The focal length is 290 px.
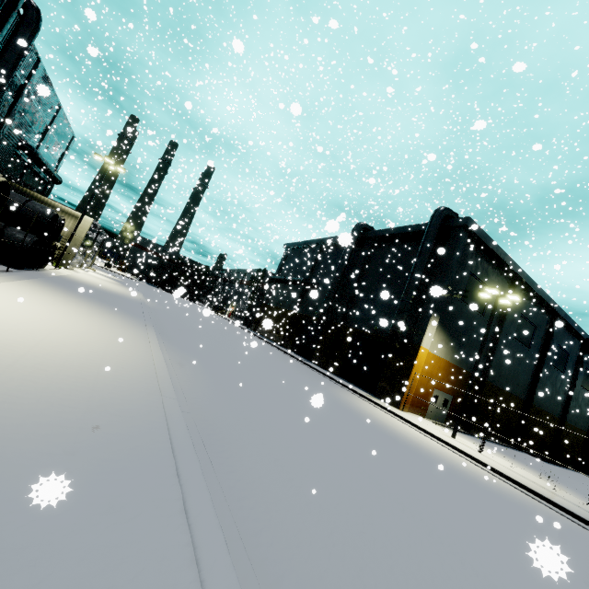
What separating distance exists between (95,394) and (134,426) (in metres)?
1.14

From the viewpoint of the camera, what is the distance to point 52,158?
3556cm

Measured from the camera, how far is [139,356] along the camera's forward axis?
8.42m

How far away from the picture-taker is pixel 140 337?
10883 mm

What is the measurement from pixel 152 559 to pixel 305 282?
36.1 metres

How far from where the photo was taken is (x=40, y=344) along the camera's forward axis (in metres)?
6.33

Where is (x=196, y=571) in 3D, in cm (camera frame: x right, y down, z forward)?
(-87, 248, 263)

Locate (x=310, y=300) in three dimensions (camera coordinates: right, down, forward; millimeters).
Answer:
(2090, 776, 38219)

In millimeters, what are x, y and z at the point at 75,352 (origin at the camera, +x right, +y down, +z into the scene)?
(-4981, 1332, 6711)

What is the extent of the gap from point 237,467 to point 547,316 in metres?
39.9

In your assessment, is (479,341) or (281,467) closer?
(281,467)

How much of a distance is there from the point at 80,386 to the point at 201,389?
150 inches

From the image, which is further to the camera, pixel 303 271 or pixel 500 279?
pixel 303 271

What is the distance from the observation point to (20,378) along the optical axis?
183 inches

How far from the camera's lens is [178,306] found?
38781 mm

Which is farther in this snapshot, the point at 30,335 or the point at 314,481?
the point at 30,335

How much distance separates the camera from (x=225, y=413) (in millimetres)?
7504

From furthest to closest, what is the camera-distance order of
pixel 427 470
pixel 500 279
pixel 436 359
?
1. pixel 500 279
2. pixel 436 359
3. pixel 427 470

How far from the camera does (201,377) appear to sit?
9.87m

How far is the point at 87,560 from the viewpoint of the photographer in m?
2.34

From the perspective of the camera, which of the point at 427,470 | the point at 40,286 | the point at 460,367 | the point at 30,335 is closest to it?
the point at 30,335

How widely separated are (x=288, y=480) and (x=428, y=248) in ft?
73.3

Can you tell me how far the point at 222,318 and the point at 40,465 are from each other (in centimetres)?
4957
